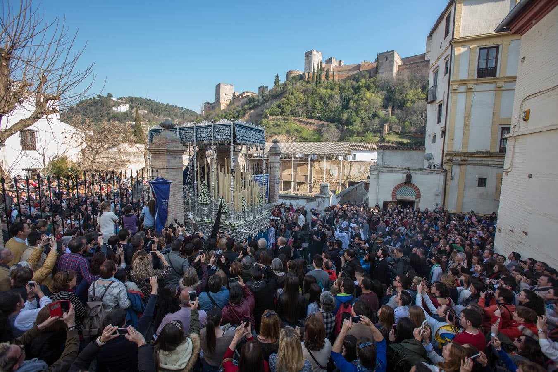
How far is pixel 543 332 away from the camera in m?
2.54

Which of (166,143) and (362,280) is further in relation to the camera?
(166,143)

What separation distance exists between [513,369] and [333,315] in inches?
62.8

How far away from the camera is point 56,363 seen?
6.86 feet

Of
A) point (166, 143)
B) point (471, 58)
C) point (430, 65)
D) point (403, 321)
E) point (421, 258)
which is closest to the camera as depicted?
point (403, 321)

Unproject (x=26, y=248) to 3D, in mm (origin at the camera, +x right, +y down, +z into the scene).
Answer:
(-3397, 842, 3664)

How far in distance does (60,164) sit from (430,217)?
2023 cm

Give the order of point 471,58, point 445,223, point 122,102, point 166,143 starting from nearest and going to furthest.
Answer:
point 166,143, point 445,223, point 471,58, point 122,102

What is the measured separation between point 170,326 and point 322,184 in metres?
12.1

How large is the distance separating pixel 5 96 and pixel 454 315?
6199 mm

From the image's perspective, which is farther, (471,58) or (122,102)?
(122,102)

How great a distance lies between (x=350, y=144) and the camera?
30.1 m

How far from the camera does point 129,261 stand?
3.97 m

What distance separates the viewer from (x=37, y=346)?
215 cm

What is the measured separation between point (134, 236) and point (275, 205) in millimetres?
7653

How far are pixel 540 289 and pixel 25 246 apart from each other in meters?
7.01

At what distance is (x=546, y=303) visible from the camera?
3.50 m

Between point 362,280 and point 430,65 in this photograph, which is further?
point 430,65

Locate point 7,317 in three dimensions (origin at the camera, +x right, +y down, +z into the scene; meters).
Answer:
(-2.26, 1.09, 2.27)

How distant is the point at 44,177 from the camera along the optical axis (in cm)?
1261

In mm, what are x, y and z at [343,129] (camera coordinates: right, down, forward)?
(10352, -9087, 43906)

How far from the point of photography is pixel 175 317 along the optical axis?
107 inches

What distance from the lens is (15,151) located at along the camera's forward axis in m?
18.5
